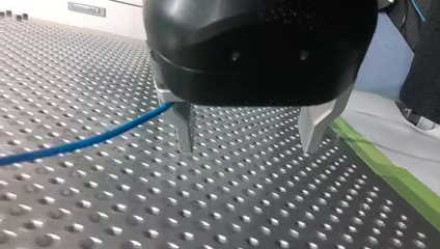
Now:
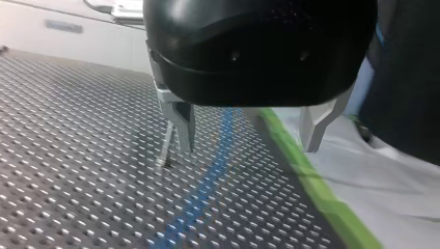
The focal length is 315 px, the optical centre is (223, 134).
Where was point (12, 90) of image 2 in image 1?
[26, 45]
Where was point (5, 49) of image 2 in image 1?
[25, 16]
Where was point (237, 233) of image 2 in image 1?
[278, 185]
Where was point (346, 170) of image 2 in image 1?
[397, 142]
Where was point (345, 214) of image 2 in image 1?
[407, 179]
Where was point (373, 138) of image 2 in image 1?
[421, 121]
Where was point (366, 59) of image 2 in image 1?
[406, 43]
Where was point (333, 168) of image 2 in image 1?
[383, 138]
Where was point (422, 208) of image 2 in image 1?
out of view
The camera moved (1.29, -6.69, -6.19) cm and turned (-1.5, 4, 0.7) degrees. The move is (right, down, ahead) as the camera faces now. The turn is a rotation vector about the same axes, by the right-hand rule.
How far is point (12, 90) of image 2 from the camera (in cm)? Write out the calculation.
Same point in image 1: (26, 45)
Lens distortion: small
Corrected for the turn = (26, 45) rotated by (1.5, -4, -0.7) degrees = (-9, 34)
Parallax in y = 34 − 90 = -56 px
Pixels from centre = 34 − 134 = -100 px
Depth = (focal length × move down − pixels from centre × move ahead) / parallax = (315 × (-6.69) − (-100) × (-6.19)) / (-56) = (-2107.35 − 619) / (-56) = -2726.35 / (-56) = 48.7 cm
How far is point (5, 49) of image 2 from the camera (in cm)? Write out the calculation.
Same point in image 1: (25, 16)
Lens distortion: small
Corrected for the turn = (25, 16) rotated by (1.5, -4, -0.7) degrees = (-11, 3)
Parallax in y = 3 − 49 = -46 px
Pixels from centre = 3 − 134 = -131 px
Depth = (focal length × move down − pixels from centre × move ahead) / parallax = (315 × (-6.69) − (-131) × (-6.19)) / (-46) = (-2107.35 − 810.89) / (-46) = -2918.24 / (-46) = 63.4 cm
